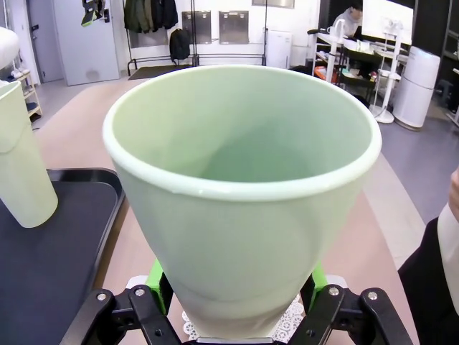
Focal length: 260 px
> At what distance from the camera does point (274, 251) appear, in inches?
That's 2.4 inches.
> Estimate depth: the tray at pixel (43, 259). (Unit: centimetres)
Its depth is about 21.5 centimetres.
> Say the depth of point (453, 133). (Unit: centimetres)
The camera is 229.2 centimetres from point (453, 133).
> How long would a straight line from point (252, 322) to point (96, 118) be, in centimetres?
Around 49.7 centimetres.
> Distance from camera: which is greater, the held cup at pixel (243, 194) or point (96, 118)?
Point (96, 118) sits farther back.
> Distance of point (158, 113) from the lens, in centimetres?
The camera is 9.4 centimetres from point (158, 113).
